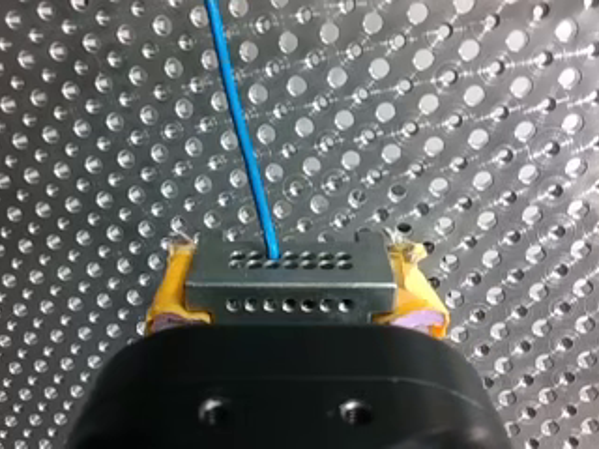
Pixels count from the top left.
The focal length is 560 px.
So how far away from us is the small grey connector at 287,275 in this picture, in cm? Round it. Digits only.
11
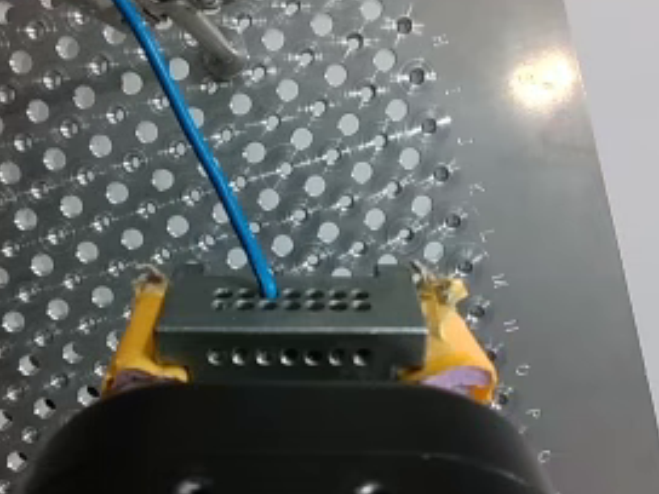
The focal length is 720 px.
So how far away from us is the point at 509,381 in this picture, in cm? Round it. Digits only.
32
